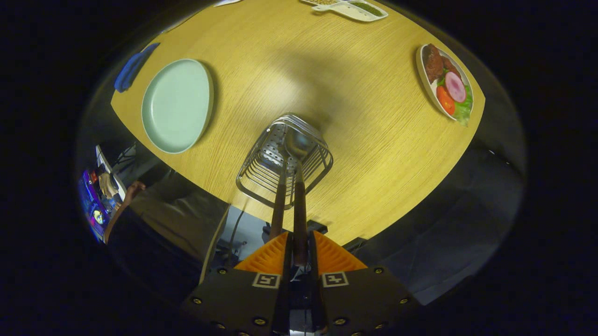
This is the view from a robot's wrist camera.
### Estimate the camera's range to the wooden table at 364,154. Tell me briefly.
Along the camera's viewing axis, the wooden table at 364,154 is 25.2 centimeters out.

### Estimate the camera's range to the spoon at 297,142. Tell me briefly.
Along the camera's viewing axis, the spoon at 297,142 is 23.9 centimeters out.

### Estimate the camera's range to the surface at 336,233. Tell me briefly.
Along the camera's viewing axis, the surface at 336,233 is 38.3 centimeters out.

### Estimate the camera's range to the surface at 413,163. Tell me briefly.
Along the camera's viewing axis, the surface at 413,163 is 25.8 centimeters out.

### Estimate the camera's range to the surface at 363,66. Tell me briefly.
Along the camera's viewing axis, the surface at 363,66 is 16.5 centimeters out.

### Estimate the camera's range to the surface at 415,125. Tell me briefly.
Along the camera's viewing axis, the surface at 415,125 is 21.4 centimeters out.

